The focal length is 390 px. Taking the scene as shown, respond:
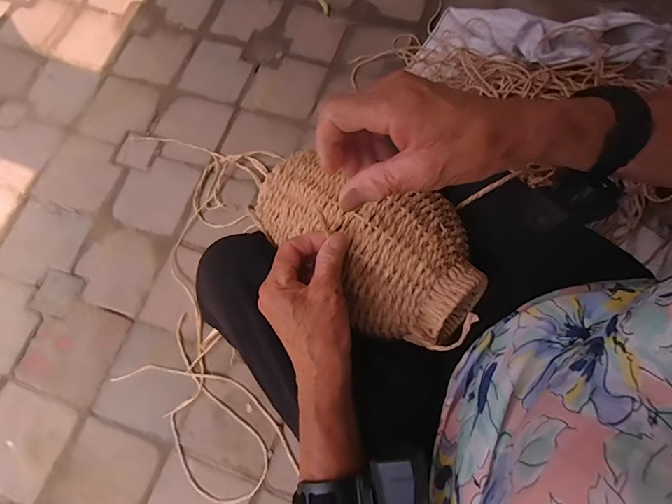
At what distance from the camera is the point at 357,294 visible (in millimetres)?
350

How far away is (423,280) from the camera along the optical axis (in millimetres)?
348

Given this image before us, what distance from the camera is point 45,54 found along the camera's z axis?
121.1cm

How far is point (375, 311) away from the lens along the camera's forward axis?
1.170 ft

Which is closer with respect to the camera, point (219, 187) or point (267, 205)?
point (267, 205)

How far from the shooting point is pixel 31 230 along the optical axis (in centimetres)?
100.0

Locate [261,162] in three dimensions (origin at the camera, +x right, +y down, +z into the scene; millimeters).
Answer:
(-189, -231, 1013)

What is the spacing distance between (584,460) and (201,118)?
3.668 feet

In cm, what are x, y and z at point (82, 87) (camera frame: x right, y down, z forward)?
(-72.1, -47.0, 115.4)

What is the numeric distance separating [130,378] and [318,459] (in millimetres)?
752

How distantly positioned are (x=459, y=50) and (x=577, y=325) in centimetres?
96.7

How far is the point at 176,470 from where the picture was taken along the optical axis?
31.59 inches

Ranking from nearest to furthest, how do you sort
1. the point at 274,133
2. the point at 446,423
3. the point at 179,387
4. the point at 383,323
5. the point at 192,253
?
the point at 446,423
the point at 383,323
the point at 179,387
the point at 192,253
the point at 274,133

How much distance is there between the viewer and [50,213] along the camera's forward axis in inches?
40.04

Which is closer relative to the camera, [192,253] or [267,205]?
[267,205]

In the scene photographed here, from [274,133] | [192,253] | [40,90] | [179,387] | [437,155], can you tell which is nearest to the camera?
[437,155]

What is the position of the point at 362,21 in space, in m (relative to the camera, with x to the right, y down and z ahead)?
(0.085, -0.709, 1.201)

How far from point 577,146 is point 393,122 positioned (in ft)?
0.39

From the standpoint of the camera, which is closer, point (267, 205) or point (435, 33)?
point (267, 205)

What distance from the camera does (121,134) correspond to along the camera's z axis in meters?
1.08

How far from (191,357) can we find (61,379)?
0.28 m

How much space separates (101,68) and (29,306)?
698 millimetres

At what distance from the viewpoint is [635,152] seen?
0.25 metres
